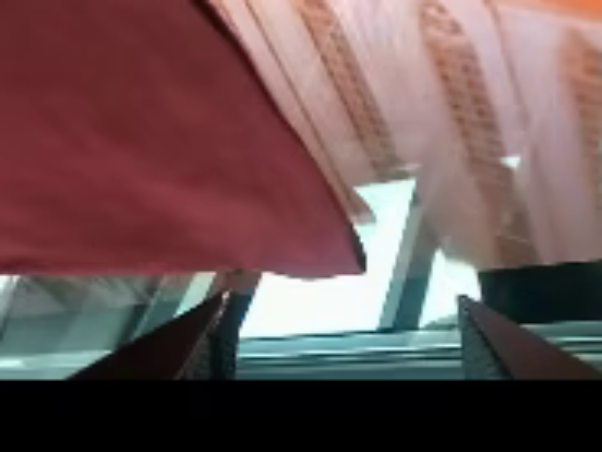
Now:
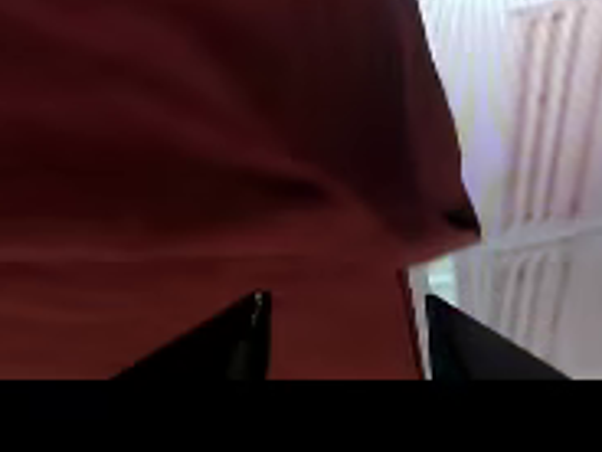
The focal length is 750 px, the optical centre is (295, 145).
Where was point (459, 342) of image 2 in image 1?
on the gripper
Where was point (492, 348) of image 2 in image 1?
on the gripper
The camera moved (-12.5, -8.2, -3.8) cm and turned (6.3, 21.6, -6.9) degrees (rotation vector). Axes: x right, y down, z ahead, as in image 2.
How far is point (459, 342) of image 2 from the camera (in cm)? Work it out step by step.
Same point in image 1: it moves with the camera, so can't triangulate
Depth ≈ 16.0 cm
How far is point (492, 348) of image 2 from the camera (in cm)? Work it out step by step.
Same point in image 1: it moves with the camera, so can't triangulate
Depth ≈ 15.3 cm
